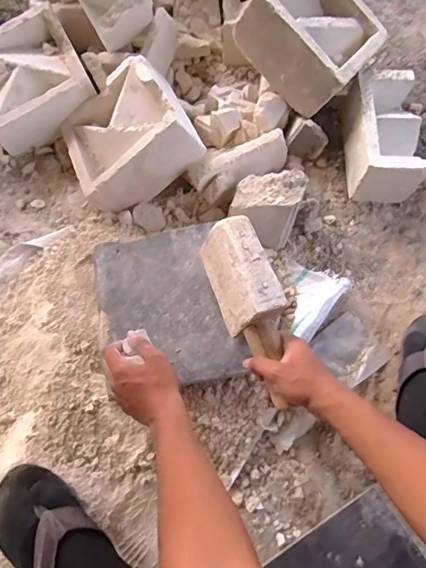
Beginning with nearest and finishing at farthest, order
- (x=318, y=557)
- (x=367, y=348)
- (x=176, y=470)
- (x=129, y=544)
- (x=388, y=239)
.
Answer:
1. (x=176, y=470)
2. (x=318, y=557)
3. (x=129, y=544)
4. (x=367, y=348)
5. (x=388, y=239)

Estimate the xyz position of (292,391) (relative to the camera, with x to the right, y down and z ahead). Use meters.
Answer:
(0.091, 0.126, 0.524)

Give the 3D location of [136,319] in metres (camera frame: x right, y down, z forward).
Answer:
(-0.114, 0.054, 0.664)

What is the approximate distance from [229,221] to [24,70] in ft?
1.704

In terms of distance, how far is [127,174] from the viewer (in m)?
0.740

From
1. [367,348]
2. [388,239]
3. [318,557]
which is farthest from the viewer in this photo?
[388,239]

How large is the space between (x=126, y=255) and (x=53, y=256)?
0.131 m

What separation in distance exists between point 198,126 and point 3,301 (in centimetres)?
45.8

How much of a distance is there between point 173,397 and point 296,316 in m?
0.284

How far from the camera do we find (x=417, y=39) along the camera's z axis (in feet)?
3.086

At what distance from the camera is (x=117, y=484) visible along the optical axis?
1.990 ft

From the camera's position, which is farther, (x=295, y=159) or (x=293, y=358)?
(x=295, y=159)

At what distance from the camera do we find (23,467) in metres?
0.562

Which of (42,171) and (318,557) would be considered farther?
(42,171)

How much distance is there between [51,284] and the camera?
70.1 centimetres

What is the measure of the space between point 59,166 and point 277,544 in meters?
0.741

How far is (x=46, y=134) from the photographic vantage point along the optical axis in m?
0.839

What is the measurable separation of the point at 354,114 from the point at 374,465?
614mm

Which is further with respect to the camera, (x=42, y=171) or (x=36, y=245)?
(x=42, y=171)

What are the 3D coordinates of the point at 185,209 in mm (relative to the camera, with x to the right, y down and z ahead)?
(-52, -132, 817)

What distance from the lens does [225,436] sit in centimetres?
64.3

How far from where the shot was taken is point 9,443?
1.989 feet

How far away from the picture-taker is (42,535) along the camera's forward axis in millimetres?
527
